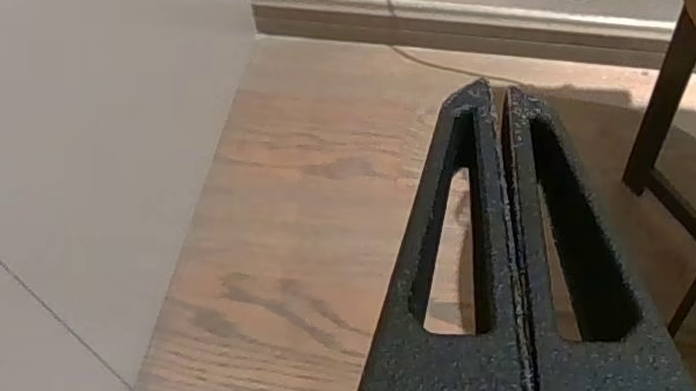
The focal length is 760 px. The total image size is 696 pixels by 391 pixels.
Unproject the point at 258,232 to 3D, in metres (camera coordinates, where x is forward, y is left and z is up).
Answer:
(0.966, 0.109, -0.044)

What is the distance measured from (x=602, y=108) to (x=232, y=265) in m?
0.535

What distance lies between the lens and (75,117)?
559mm

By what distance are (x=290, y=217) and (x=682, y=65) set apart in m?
0.506

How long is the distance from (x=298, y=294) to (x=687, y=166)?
1.722 feet

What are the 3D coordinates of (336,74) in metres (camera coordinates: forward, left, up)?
(1.097, 0.014, 0.177)

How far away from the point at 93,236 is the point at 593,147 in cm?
64.0

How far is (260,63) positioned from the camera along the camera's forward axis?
44.19 inches

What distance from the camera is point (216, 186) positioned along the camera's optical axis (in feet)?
3.308

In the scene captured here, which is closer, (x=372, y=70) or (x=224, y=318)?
(x=224, y=318)

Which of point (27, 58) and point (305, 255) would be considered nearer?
point (27, 58)

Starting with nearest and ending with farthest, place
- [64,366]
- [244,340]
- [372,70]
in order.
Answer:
[64,366] < [244,340] < [372,70]

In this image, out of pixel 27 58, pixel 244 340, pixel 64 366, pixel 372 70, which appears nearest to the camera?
pixel 27 58

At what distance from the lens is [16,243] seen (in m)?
0.478

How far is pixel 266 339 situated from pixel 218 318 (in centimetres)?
6.4

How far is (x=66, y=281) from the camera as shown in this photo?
1.857 feet

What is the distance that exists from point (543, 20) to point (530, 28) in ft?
0.077

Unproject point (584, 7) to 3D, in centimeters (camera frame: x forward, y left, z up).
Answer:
(96.9, -31.8, 25.3)

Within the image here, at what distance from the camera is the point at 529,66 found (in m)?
1.065

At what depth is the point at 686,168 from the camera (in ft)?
3.097

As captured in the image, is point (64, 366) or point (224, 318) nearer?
point (64, 366)

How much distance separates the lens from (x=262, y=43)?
3.765 ft

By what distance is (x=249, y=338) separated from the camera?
89.0 cm
